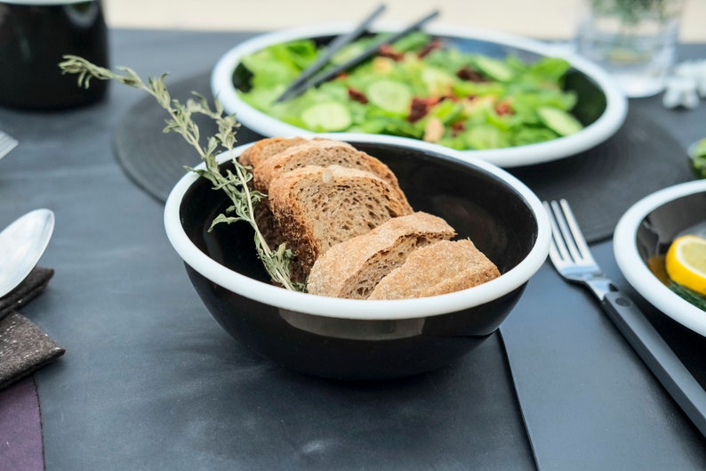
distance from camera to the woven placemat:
28 inches.
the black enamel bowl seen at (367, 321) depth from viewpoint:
19 inches.
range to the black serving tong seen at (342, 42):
33 inches.
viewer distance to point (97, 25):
31 inches.
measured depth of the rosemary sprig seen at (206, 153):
21 inches.
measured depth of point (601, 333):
22 inches.
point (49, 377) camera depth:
21 inches.
